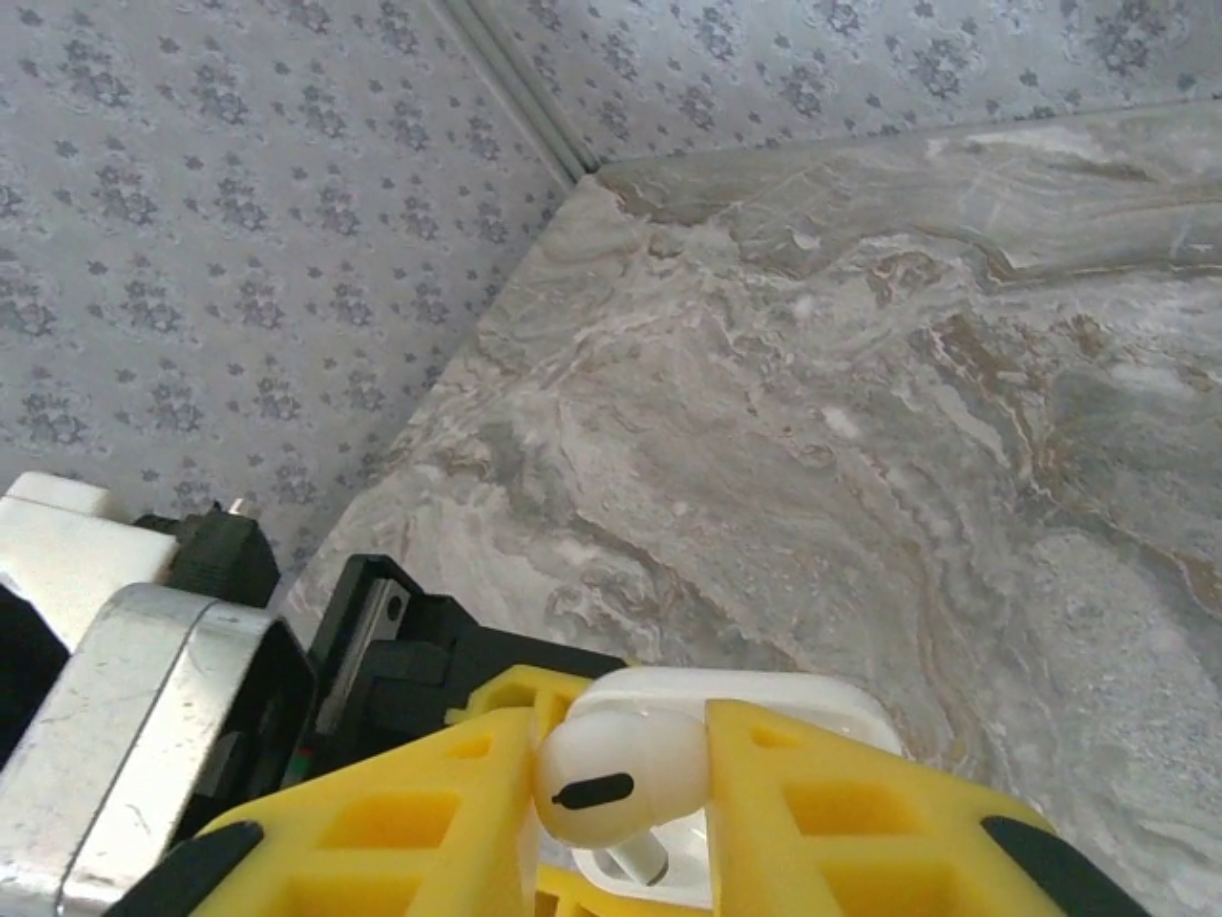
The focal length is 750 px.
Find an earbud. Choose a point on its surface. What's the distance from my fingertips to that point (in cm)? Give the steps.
Where the fingertips would meet: pixel (622, 741), depth ≈ 9.3 cm
Earbud: pixel (617, 772), depth ≈ 8.7 cm
Ahead = object depth - fingertip depth = 8.7 - 9.3 = -0.6 cm
Right of the fingertips ≈ -0.1 cm
Down from the fingertips ≈ 0.1 cm
Straight-line distance = sqrt(ahead^2 + right^2 + down^2) = sqrt((-0.6)^2 + (-0.1)^2 + 0.1^2) = 0.6 cm
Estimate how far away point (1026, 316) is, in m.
0.428
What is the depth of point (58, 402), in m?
0.585
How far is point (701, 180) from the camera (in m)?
0.695
